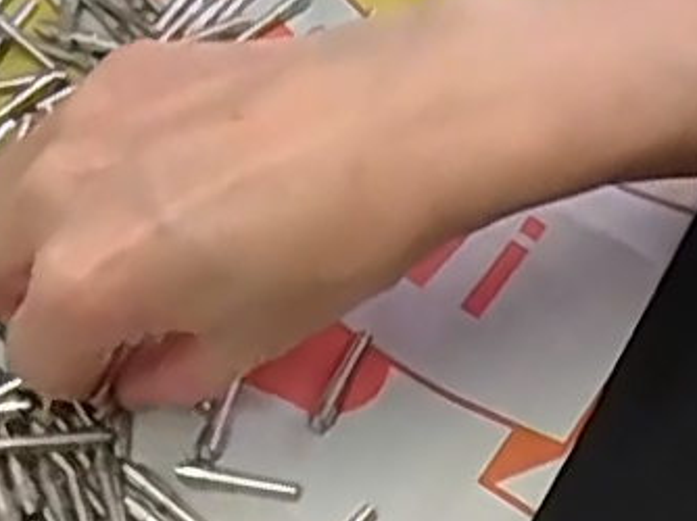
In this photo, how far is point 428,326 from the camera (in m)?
0.30

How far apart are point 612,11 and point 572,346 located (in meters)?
0.10

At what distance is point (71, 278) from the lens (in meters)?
0.23

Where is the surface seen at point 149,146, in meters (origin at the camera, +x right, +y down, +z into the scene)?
(-0.039, -0.022, 0.234)

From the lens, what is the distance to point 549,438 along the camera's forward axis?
28.3cm

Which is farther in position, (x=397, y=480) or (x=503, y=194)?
(x=397, y=480)

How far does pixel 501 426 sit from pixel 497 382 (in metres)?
0.01

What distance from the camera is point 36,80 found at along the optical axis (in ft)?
1.14

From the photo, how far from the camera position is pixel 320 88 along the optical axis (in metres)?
0.23

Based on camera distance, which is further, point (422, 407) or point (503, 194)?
point (422, 407)

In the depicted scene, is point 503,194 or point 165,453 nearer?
point 503,194

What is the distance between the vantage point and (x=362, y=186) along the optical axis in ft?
0.73

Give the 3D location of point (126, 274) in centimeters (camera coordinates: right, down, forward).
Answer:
(-4.2, 0.2, 22.7)

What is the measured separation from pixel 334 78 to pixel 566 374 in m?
0.10

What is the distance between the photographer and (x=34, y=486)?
0.922 feet

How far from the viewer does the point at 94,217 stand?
229 mm

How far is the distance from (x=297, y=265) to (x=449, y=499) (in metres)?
0.08

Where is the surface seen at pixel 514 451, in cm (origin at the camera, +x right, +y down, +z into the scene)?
(4.0, 4.5, 28.3)

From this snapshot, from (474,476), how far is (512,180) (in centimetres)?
8.6

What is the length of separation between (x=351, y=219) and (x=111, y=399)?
9.5 centimetres

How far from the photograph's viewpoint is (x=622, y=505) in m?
0.28
